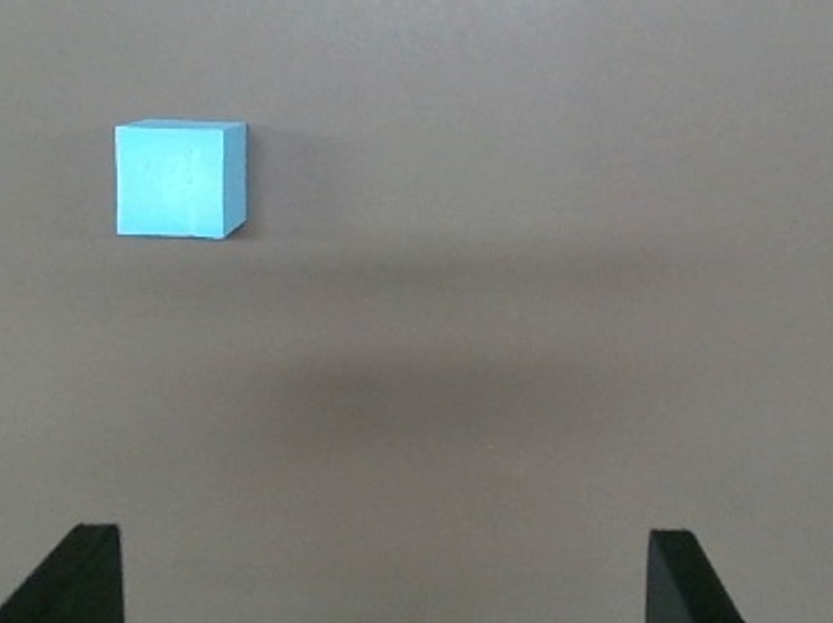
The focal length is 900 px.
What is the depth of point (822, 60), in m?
0.538
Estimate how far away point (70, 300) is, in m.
0.563
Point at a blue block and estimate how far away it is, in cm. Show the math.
Location: (178, 166)
Endpoints: (178, 234), (182, 120)
Size in pixels = √((182 - 178)² + (234 - 120)²) = 114 px
Physical size ≈ 6.5 cm
Depth = focal length × physical size / size in pixels = 900 × 6.5 / 114 = 51.3 cm
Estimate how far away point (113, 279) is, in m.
0.561
